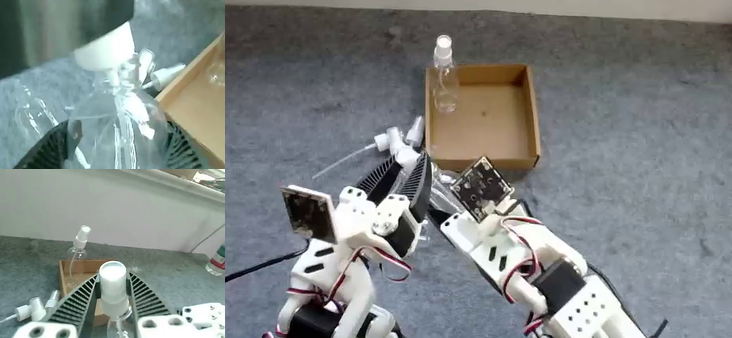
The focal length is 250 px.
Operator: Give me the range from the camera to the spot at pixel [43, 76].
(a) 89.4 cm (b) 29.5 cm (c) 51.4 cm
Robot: (b) 29.5 cm
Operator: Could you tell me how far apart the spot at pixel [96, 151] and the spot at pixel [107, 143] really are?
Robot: 0.6 cm
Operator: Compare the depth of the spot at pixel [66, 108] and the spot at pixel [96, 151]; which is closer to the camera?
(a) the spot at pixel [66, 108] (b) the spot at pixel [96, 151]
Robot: (b) the spot at pixel [96, 151]
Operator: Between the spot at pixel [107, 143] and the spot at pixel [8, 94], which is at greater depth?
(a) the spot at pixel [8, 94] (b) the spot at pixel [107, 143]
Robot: (a) the spot at pixel [8, 94]
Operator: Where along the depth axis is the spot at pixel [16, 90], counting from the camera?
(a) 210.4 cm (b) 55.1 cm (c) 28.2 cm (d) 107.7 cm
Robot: (c) 28.2 cm
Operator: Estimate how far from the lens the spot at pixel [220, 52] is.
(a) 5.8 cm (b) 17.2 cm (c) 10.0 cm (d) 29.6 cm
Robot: (d) 29.6 cm
